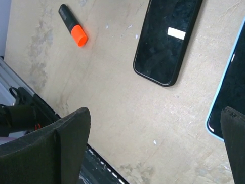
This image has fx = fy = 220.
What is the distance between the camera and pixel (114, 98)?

15.3 in

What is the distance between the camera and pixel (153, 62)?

12.2 in

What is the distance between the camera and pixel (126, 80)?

14.3 in

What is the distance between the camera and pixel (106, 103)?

15.8 in

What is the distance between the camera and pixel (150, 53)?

12.3 in

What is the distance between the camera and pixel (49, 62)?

20.9 in

